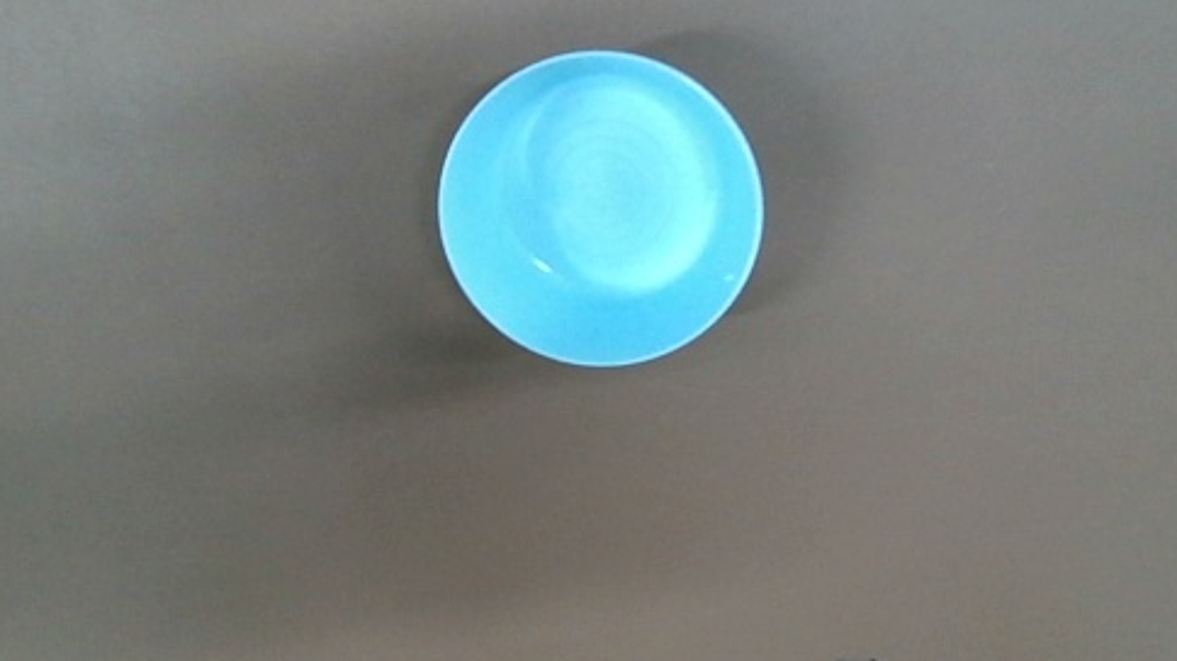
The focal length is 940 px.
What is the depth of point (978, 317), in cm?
40.6
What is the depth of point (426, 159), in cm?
39.1
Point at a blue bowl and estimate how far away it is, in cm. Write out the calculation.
Location: (601, 183)
Endpoints: (487, 95), (714, 322)
Size in the image = sqrt((714 - 487)^2 + (322 - 95)^2) = 321 px
Actual size ≈ 12.2 cm
Depth = focal length * actual size / size in the image = 940 * 12.2 / 321 = 35.7 cm
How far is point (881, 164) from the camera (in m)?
0.383
